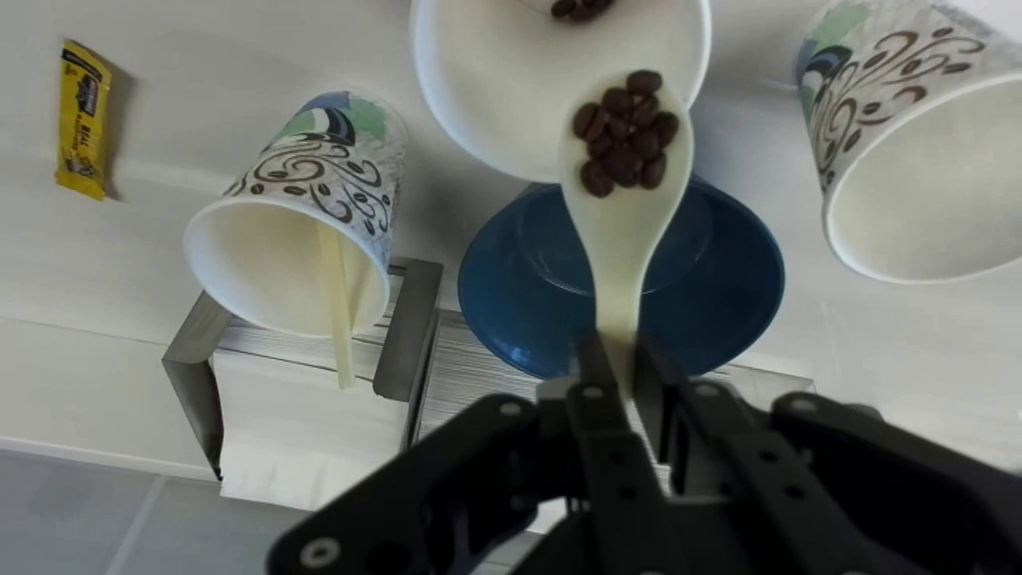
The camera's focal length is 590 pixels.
the packet width (real) (mm): 29
depth reading for the packet (mm): 328
